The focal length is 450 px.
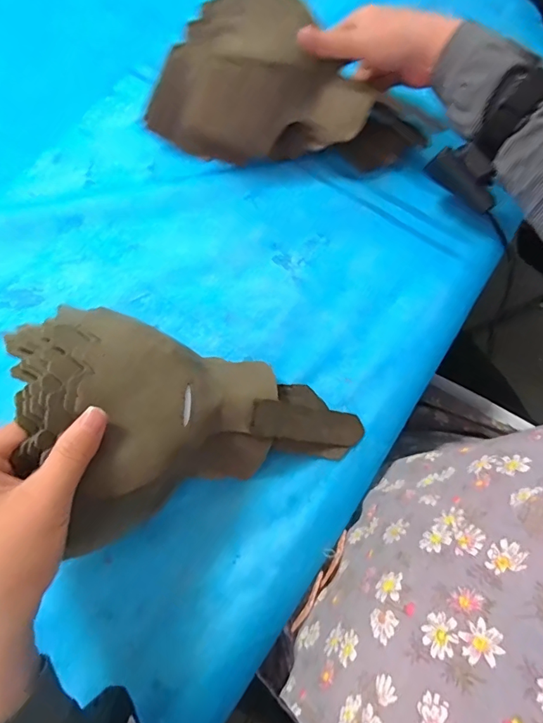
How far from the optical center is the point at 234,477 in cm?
35.4

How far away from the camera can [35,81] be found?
508mm

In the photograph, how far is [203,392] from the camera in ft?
1.040

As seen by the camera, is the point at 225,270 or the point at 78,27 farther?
the point at 78,27

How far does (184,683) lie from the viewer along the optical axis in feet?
1.046

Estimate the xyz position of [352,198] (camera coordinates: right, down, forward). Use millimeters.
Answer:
(83, -166, 447)

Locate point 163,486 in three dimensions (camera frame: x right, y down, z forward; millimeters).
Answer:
(-73, 85, 310)

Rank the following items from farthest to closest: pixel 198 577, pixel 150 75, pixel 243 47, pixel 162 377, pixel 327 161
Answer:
pixel 150 75, pixel 327 161, pixel 243 47, pixel 198 577, pixel 162 377

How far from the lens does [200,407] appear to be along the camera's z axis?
0.312m

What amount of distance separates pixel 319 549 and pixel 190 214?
0.327 meters

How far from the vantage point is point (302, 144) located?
0.428 metres

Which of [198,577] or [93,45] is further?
[93,45]

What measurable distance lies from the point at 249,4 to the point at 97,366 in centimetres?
34.8

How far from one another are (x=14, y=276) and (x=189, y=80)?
24.1 centimetres

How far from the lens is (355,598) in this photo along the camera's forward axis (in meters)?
0.270

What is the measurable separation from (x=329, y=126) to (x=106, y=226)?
0.235 m

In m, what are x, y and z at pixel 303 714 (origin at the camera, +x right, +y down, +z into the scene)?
(0.017, 0.187, 0.238)

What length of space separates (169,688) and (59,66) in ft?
2.028

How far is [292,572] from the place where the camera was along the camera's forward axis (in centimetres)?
34.2

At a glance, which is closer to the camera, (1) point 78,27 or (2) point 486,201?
(2) point 486,201

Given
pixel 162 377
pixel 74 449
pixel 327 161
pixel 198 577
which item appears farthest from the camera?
pixel 327 161

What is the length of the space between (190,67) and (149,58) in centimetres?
14.9

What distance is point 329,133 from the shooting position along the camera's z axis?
0.417 metres
